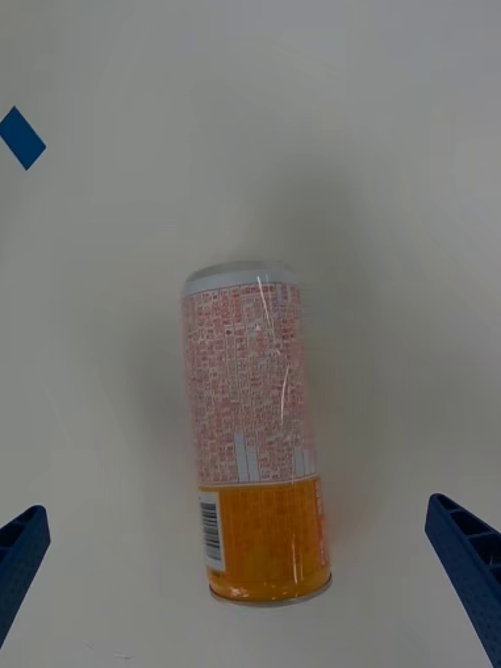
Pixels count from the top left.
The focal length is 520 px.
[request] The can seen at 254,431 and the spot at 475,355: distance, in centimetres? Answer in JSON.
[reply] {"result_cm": 9.9}
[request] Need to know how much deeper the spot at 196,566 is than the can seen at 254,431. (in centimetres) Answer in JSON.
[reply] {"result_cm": 5.2}
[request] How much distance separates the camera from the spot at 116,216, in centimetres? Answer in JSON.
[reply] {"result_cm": 28.0}
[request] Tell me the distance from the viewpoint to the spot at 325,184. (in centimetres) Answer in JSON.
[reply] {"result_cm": 24.6}
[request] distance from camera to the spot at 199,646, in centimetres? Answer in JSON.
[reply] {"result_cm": 24.3}
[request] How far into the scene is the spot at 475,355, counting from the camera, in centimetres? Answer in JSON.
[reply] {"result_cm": 21.8}
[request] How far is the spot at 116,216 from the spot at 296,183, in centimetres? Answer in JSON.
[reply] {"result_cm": 9.9}
